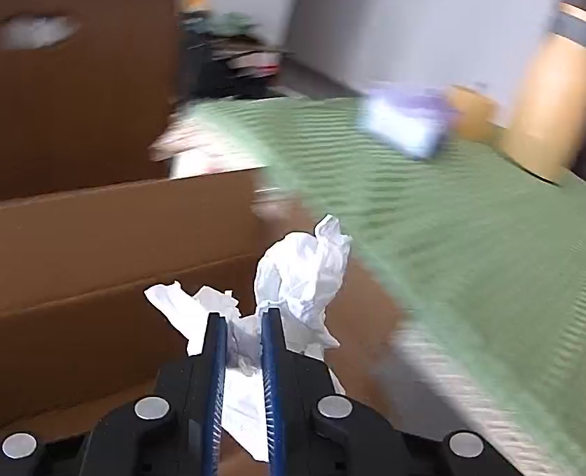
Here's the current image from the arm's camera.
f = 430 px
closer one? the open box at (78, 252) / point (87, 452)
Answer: point (87, 452)
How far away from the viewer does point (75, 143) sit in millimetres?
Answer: 485
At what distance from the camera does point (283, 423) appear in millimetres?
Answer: 78
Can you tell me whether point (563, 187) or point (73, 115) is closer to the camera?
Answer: point (73, 115)
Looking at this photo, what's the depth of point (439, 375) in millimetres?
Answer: 283
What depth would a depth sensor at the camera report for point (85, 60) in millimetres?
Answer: 448
